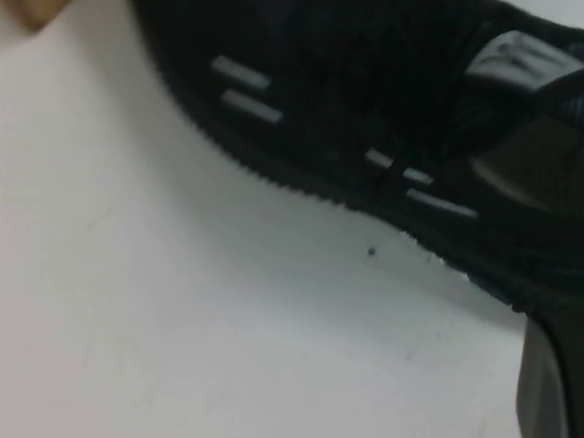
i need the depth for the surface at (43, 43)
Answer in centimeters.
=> Close to 30.3 centimeters.
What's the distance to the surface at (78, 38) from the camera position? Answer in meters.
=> Roughly 0.304 meters.
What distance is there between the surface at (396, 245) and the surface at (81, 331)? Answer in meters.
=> Approximately 0.134 meters.
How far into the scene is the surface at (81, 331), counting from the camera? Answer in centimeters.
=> That's 28.3 centimeters.
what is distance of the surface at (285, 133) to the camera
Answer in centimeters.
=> 27.3 centimeters, roughly.
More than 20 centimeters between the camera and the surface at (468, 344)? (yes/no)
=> yes
